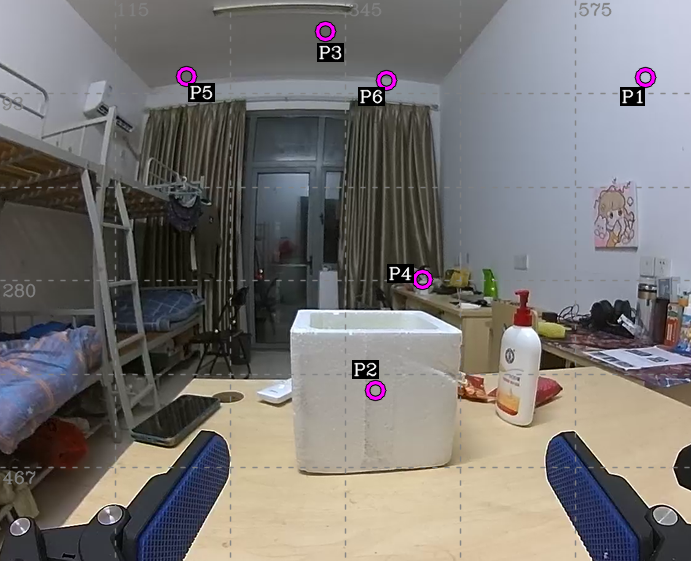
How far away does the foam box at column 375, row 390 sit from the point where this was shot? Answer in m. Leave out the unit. 0.37
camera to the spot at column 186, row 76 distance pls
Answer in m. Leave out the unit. 3.58
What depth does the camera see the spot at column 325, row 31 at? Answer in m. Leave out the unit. 2.98
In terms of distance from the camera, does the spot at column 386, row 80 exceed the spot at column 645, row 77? Yes.
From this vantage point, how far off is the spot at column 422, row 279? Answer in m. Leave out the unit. 3.06
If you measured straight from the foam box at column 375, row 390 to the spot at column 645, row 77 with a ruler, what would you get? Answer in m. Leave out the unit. 1.75
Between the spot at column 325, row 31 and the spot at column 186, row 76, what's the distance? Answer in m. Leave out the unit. 1.71
